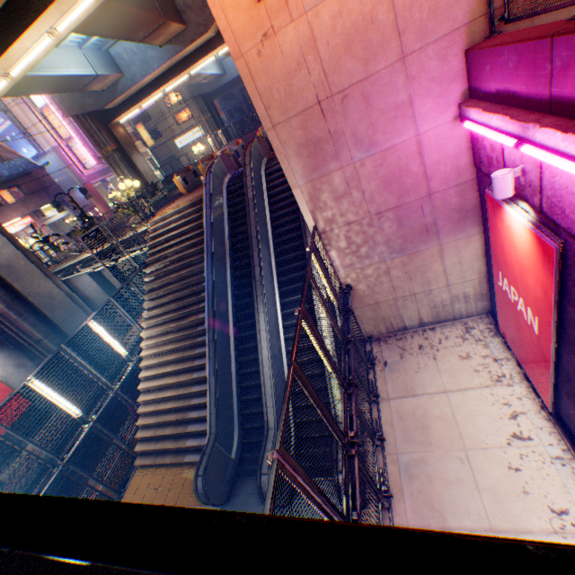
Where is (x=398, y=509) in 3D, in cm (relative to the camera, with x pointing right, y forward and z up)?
(243, 631, -488)

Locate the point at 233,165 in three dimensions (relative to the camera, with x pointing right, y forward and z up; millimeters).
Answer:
(-2719, 14383, 6090)

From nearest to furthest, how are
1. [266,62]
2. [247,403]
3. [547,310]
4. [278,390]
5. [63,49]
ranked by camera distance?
1. [547,310]
2. [266,62]
3. [278,390]
4. [247,403]
5. [63,49]

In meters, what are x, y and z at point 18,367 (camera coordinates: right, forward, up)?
(-14.77, 15.78, -4.41)

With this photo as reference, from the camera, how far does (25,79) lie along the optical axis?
44.3 ft

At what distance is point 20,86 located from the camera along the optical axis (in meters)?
13.8

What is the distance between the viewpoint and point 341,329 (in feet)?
25.6

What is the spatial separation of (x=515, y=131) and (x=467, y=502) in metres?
6.93

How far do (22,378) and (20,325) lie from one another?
10.5ft

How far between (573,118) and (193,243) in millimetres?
11683

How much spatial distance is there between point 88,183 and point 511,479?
43913 millimetres

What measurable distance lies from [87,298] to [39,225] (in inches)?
636

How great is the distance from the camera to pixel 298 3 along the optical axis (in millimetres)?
5562

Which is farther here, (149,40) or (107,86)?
(107,86)

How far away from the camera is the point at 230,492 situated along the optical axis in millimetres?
8219

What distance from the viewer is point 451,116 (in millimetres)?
6270

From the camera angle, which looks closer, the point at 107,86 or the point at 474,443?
the point at 474,443

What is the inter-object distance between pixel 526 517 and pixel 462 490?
1041 millimetres

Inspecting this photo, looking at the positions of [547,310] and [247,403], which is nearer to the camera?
[547,310]

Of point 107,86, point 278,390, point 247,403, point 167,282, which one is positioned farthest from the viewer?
point 107,86

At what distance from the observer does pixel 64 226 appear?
3328cm

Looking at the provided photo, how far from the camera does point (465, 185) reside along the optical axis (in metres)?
7.04

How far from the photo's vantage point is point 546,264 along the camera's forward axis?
4.54 m
